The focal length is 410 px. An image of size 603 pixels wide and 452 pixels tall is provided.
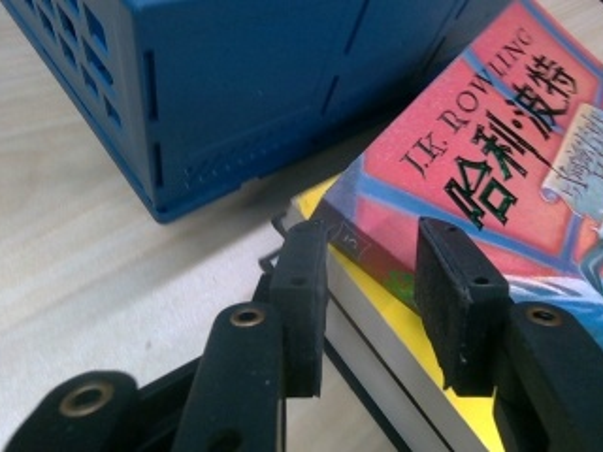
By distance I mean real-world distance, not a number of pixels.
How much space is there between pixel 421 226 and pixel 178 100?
0.08 metres

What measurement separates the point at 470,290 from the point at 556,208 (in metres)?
0.09

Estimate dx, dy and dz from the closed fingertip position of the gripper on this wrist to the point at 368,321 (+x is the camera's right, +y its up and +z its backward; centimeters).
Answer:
(0.2, -2.2, -1.2)

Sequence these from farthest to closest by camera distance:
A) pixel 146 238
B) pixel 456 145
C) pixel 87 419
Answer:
1. pixel 146 238
2. pixel 456 145
3. pixel 87 419

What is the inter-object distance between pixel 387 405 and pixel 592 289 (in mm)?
79

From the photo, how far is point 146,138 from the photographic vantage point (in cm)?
13.1

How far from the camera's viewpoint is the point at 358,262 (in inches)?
4.60

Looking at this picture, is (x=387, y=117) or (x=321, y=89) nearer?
(x=321, y=89)

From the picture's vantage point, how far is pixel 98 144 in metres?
0.18

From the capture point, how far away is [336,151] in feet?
0.72

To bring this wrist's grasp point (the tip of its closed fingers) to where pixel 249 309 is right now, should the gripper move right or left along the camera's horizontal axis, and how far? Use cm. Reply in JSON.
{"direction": "left", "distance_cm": 2.8}

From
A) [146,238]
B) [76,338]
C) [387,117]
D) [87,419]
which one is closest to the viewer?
[87,419]

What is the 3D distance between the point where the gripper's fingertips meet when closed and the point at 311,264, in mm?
35

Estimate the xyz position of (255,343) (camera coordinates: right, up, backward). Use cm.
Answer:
(-0.7, -1.8, -6.3)

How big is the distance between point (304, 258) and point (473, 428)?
7.1cm

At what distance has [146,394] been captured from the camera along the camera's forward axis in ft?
0.21

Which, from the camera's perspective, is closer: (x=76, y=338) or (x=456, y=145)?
(x=456, y=145)

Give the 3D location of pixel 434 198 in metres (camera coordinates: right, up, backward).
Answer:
(0.036, 0.007, -0.107)

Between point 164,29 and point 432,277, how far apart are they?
87 millimetres

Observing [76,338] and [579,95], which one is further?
[579,95]

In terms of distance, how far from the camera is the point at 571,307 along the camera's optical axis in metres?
0.11

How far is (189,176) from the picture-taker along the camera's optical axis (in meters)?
0.16

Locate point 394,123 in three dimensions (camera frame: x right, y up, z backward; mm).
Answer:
(28, 31, -122)

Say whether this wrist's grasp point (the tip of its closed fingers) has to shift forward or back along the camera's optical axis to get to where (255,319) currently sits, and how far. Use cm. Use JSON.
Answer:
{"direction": "back", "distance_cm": 4.2}

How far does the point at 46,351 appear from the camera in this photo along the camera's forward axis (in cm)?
14.2

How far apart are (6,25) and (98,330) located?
15.8 cm

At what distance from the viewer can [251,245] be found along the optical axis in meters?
0.18
